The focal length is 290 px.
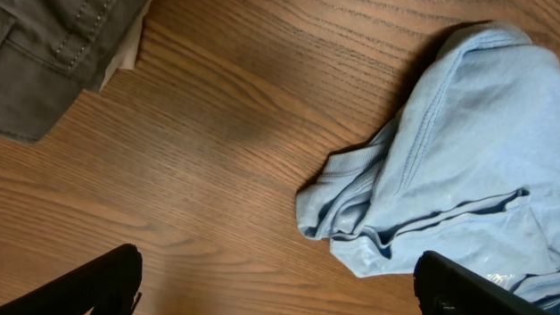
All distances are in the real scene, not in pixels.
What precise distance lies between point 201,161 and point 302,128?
84 mm

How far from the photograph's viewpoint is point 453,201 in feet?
0.829

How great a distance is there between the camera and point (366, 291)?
0.310 meters

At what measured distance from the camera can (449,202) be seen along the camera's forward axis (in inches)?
9.96

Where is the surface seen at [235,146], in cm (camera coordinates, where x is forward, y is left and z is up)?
(22.7, 3.5, 0.8)

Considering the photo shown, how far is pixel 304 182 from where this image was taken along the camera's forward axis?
0.801 ft

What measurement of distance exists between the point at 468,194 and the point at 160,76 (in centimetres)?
26.7

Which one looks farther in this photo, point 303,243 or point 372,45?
point 303,243

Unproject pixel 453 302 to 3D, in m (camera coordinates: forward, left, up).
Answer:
(0.076, -0.046, -0.039)

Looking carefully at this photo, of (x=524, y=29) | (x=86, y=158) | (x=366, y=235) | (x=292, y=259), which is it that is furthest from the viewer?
(x=292, y=259)

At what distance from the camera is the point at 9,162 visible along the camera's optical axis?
0.739 feet

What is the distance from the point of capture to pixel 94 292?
7.2cm

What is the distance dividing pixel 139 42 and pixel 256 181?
0.131m

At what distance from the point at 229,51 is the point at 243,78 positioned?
0.067 ft

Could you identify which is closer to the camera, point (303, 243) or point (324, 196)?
point (324, 196)

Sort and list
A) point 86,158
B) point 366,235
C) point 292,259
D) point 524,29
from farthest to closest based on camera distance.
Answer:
point 292,259
point 366,235
point 86,158
point 524,29

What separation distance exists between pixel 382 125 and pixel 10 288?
385mm

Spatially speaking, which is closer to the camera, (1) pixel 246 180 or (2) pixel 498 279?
(1) pixel 246 180

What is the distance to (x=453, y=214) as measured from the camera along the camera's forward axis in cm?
25.9

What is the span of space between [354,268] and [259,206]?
0.114m

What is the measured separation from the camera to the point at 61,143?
0.721 ft

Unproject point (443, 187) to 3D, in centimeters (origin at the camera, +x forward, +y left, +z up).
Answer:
(24.8, -14.1, -2.6)

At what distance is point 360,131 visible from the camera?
0.740 feet
